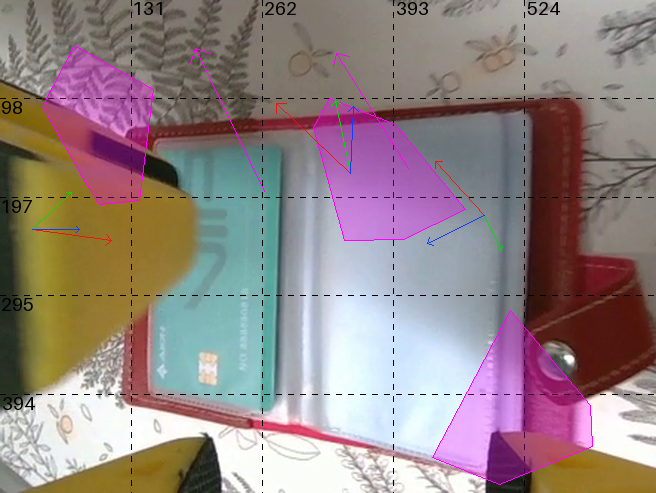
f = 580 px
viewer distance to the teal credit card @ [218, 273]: 0.196 m
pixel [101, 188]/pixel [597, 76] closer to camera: pixel [101, 188]
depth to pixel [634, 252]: 0.144 m
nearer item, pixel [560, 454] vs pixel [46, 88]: pixel [560, 454]
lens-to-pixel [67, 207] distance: 0.084 m
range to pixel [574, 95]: 0.149 m
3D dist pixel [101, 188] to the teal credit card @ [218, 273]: 0.109 m
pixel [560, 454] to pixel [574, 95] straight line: 0.103 m
